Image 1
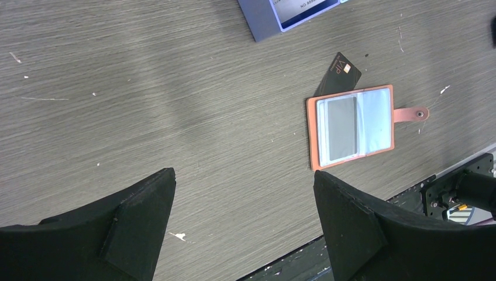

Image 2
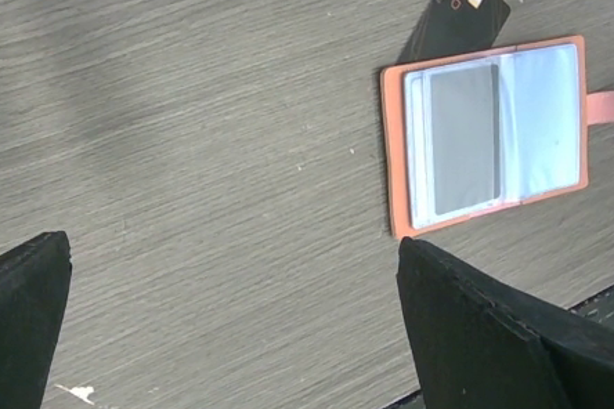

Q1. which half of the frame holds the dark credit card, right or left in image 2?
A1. right

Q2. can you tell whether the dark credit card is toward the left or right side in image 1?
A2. right

